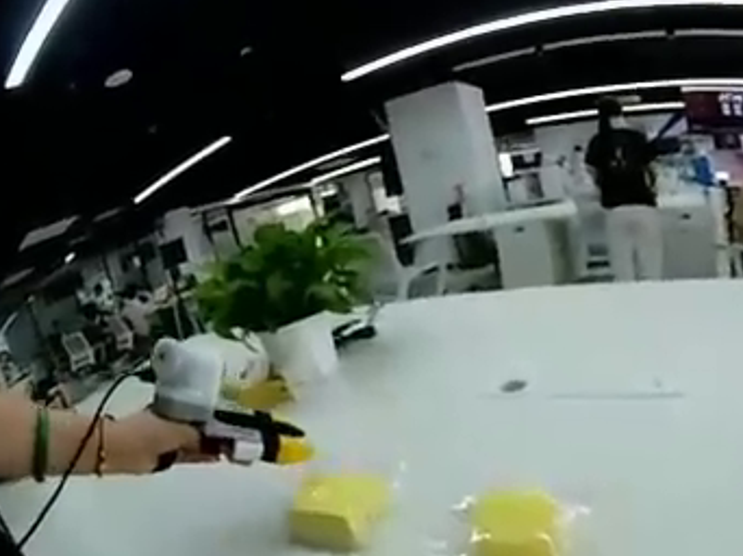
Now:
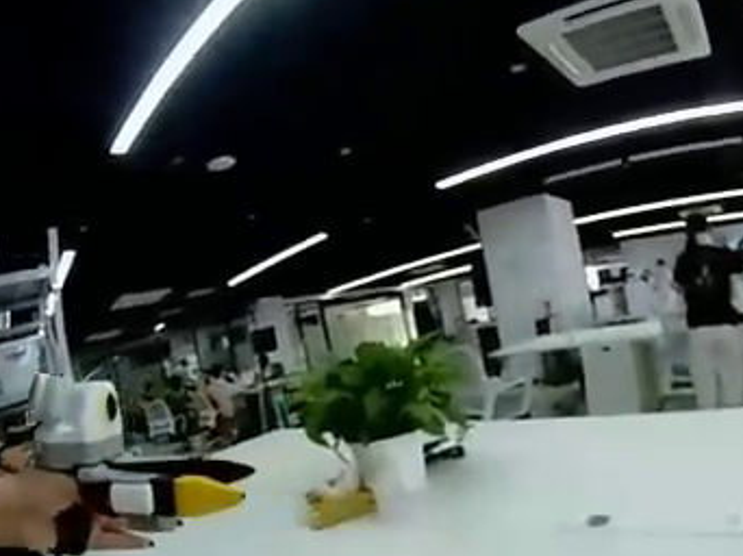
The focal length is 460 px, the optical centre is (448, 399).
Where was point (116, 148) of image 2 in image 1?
[10, 82]
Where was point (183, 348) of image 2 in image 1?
[95, 276]
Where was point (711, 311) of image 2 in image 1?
[627, 192]
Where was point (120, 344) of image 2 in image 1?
[33, 283]
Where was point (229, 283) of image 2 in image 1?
[134, 200]
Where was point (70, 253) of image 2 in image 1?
out of view
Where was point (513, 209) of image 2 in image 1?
[422, 98]
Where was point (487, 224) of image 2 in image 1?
[396, 114]
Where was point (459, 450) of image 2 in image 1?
[370, 330]
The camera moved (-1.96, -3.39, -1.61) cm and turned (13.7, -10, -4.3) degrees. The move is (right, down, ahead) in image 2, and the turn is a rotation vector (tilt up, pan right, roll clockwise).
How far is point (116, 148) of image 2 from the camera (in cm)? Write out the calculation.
Match in image 1: (10, 82)
Lens distortion: too large to triangulate
Depth by eye ≈ 189.0 cm
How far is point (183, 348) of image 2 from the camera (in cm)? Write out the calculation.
Match in image 1: (95, 276)
Lens distortion: too large to triangulate
Depth by eye ≈ 565.6 cm
